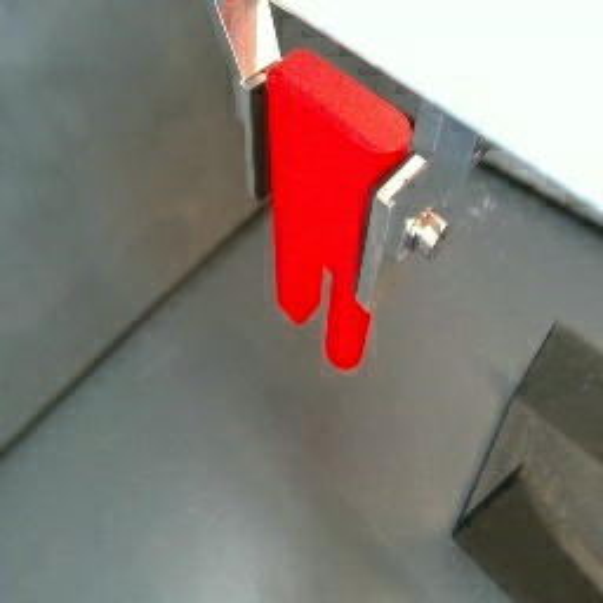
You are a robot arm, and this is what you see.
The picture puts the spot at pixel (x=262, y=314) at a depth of 25.9 centimetres.
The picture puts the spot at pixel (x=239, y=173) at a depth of 28.7 centimetres.
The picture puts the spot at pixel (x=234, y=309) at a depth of 26.2 centimetres.
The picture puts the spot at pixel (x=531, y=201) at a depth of 30.9 centimetres.
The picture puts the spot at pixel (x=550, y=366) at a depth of 21.0 centimetres.
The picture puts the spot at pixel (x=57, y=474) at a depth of 21.0 centimetres.
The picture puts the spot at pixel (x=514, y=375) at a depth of 23.5 centimetres.
